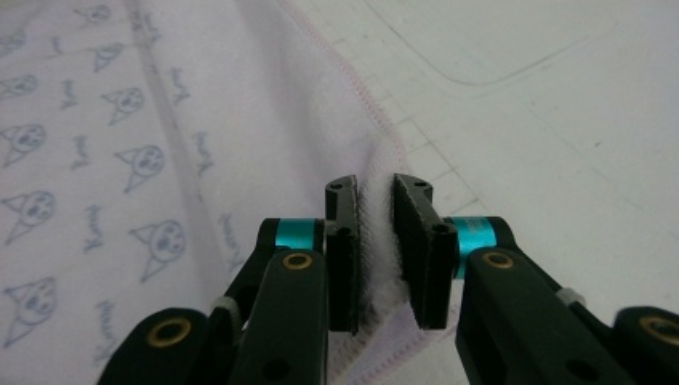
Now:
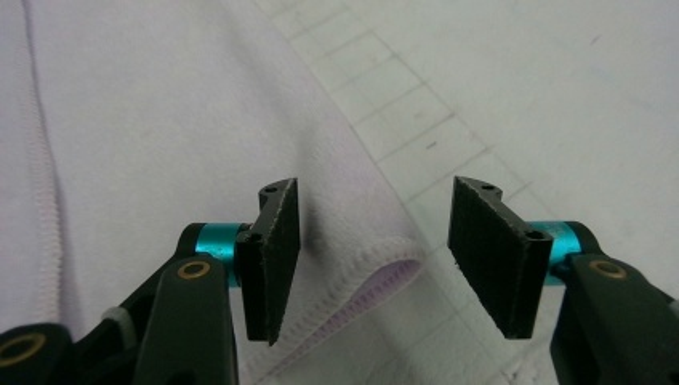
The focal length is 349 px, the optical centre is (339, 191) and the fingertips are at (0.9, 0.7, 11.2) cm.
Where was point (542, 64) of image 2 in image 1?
[552, 162]
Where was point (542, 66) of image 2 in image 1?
[551, 163]
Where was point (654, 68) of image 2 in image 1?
[646, 173]
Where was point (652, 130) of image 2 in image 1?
[642, 229]
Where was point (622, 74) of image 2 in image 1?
[618, 176]
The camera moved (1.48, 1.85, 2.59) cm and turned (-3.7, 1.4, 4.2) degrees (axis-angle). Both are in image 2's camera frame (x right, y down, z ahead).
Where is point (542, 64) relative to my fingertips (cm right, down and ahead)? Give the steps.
Match in image 1: (552, 162)
Lens distortion: small
Without the rotation = (552, 162) rotated by (3.7, -1.4, -4.2) degrees = (539, 125)
Disparity in y = 125 - 64 = 61 px
Pixels from centre = 125 - 191 = -66 px
Depth = (focal length · move down - pixels from centre · move ahead) / disparity = (349 · 1.85 - (-66) · 2.59) / 61 = (645.65 - (-170.94)) / 61 = 816.59 / 61 = 13.4 cm
Right of the camera = (x - centre x) · depth / focal length = (542 - 339) · 13.4 / 349 = 7.8 cm
Down from the camera = (y - centre y) · depth / focal length = (64 - 191) · 13.4 / 349 = -4.9 cm
From the fingertips = (right, down, depth) - fingertips = (7.8, -4.9, 13.4) - (0.9, 0.7, 11.2) = (6.9, -5.6, 2.2) cm
Is that point where the fingertips would close? no
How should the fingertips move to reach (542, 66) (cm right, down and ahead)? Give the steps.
Match in image 1: (551, 163)
Lens distortion: small
Without the rotation = (551, 163) rotated by (3.7, -1.4, -4.2) degrees = (538, 126)
Disparity in y = 126 - 66 = 60 px
Pixels from centre = 126 - 191 = -65 px
Depth = (focal length · move down - pixels from centre · move ahead) / disparity = (349 · 1.85 - (-65) · 2.59) / 60 = (645.65 - (-168.35)) / 60 = 814 / 60 = 13.6 cm
Right of the camera = (x - centre x) · depth / focal length = (542 - 339) · 13.6 / 349 = 7.9 cm
Down from the camera = (y - centre y) · depth / focal length = (66 - 191) · 13.6 / 349 = -4.9 cm
From the fingertips = (right, down, depth) - fingertips = (7.9, -4.9, 13.6) - (0.9, 0.7, 11.2) = (7.0, -5.6, 2.4) cm
Is that point where the fingertips would close? no
